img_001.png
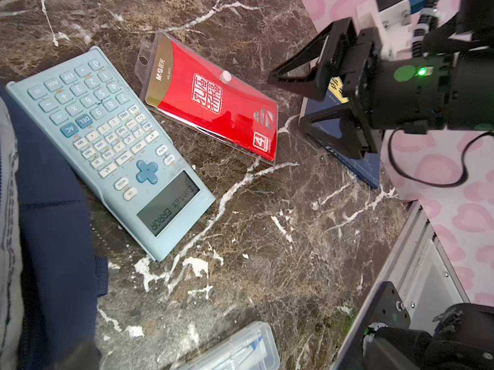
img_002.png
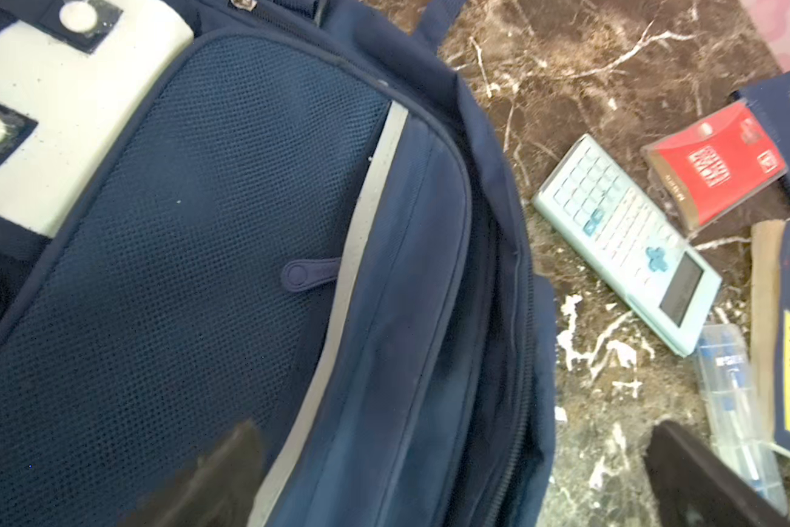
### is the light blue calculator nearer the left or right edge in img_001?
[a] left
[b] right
[a]

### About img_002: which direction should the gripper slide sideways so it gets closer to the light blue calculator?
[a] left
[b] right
[b]

